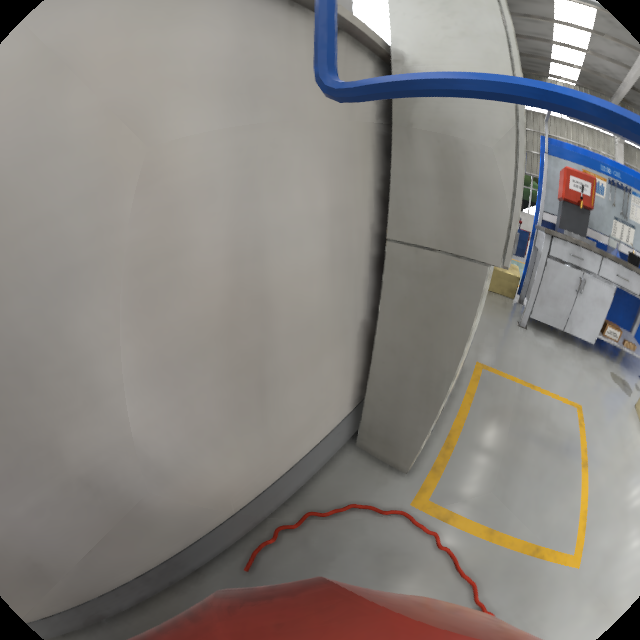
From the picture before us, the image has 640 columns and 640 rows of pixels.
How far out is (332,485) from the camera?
738 mm

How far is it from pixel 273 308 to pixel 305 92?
13.71 inches

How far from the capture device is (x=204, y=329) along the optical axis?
306mm

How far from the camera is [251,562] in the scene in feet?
1.550

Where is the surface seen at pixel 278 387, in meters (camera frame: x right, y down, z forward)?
(-0.079, 0.128, 0.468)

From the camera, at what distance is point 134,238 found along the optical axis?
200 mm

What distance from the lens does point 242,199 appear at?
0.283 metres

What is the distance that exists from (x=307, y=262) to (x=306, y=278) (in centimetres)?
2.8

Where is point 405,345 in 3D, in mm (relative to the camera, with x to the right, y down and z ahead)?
(207, 62, 590)

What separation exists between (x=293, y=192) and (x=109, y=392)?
0.362 meters

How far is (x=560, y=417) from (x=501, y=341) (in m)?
0.749

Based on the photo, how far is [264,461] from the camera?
1.689 feet

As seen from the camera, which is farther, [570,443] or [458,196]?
[570,443]

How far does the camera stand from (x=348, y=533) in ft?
1.905

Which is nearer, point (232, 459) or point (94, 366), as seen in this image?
point (94, 366)

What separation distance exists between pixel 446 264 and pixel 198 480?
0.630m

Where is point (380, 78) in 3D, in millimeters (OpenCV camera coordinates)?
(50, -199, 139)

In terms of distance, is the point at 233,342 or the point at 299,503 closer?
the point at 233,342

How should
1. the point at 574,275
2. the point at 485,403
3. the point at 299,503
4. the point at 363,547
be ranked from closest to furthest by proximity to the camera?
the point at 363,547, the point at 299,503, the point at 485,403, the point at 574,275

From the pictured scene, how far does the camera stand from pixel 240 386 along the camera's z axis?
1.274ft

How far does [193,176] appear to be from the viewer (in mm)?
224

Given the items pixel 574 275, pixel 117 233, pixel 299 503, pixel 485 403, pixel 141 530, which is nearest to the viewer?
pixel 117 233

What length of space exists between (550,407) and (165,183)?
170.2 centimetres
